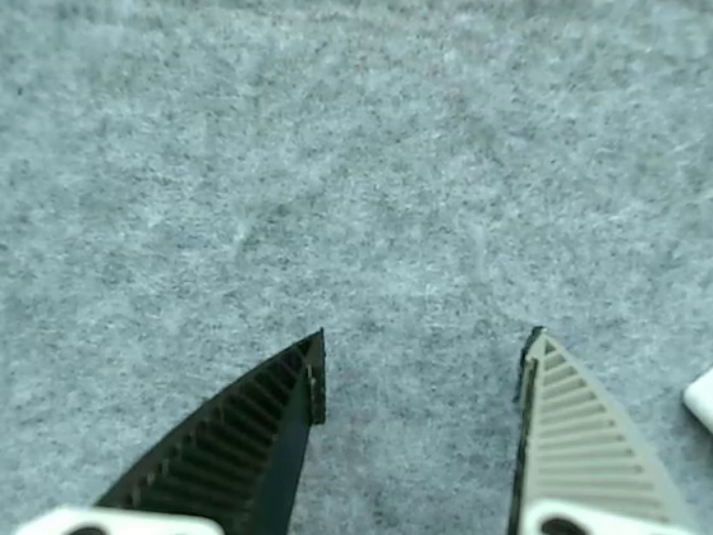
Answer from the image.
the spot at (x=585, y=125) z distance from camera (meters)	0.122
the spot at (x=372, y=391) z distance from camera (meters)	0.141
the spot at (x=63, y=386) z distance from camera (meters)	0.140
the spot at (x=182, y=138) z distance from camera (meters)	0.123
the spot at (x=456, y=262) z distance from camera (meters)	0.131
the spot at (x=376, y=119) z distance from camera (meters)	0.122
